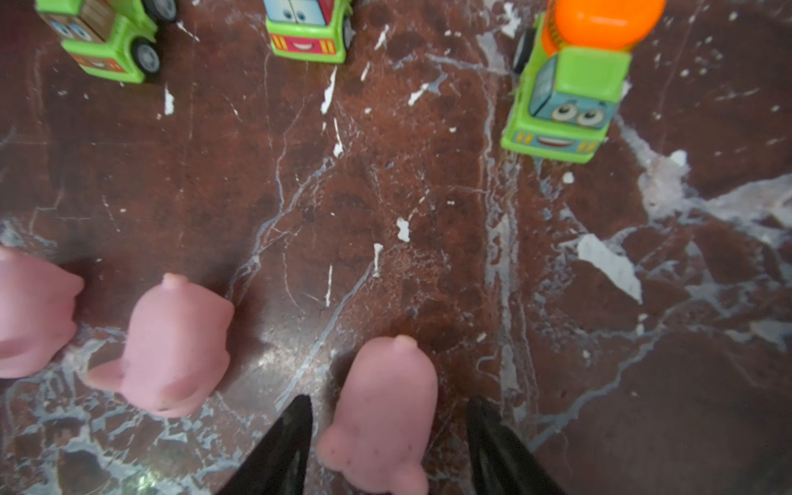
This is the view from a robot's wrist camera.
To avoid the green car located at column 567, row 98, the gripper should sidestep left.
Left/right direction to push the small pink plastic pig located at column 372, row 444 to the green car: right.
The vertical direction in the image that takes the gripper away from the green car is down.
